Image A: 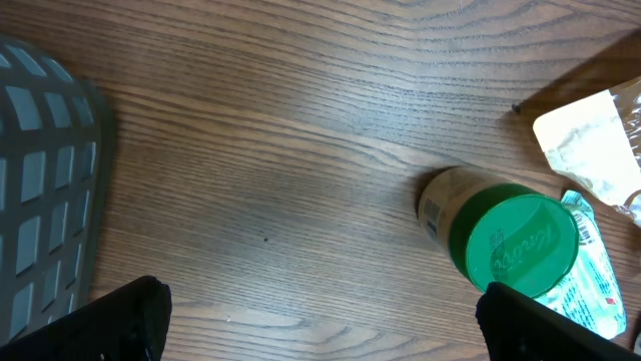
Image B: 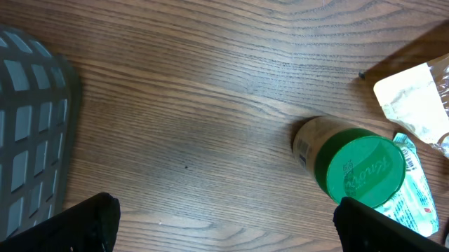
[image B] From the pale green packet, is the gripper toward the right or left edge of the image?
left
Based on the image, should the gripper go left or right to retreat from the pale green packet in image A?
left
